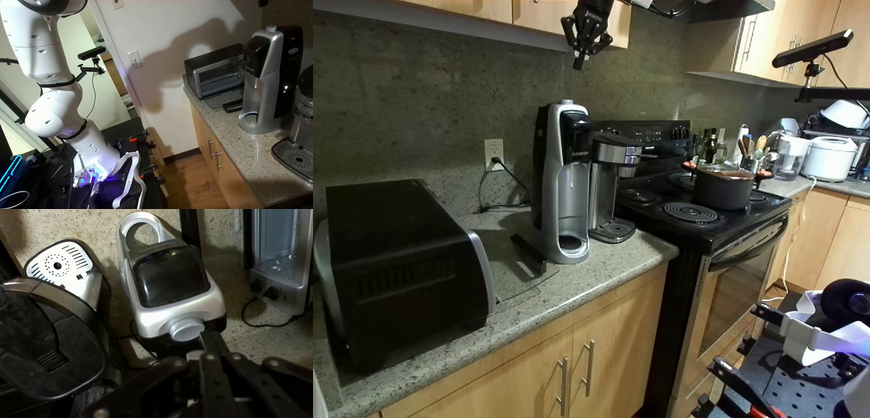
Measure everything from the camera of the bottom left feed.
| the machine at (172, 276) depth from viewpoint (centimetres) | 25.3 |
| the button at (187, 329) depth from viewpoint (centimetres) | 24.9 |
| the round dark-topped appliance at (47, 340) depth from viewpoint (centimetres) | 33.7 |
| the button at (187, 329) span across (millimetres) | 25 |
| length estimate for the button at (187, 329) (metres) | 0.040 |
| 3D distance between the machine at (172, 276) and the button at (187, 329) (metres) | 0.061 |
